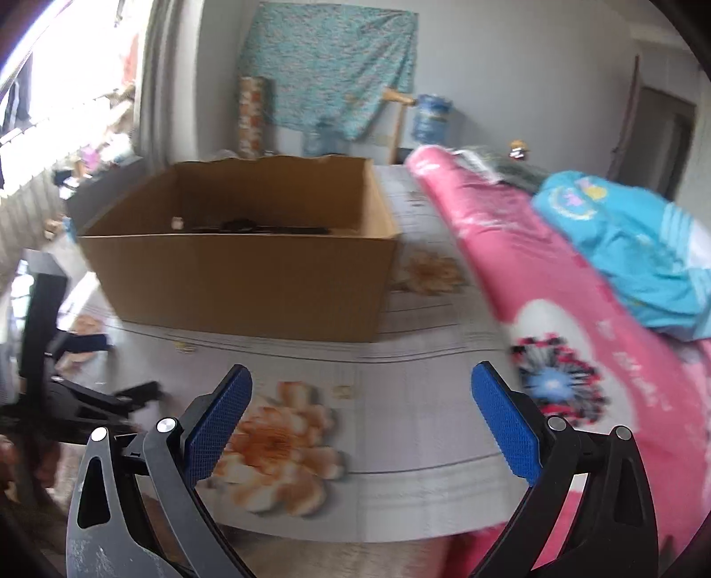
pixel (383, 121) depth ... 174.0 centimeters
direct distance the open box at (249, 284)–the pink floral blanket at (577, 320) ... 32.1 centimeters
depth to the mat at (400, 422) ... 17.4 centimeters
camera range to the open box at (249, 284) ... 17.7 centimeters
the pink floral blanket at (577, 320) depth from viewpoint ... 23.2 centimeters
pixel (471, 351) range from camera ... 21.1 centimeters
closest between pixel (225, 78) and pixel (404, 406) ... pixel (404, 406)
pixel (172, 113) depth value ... 115.5 centimeters
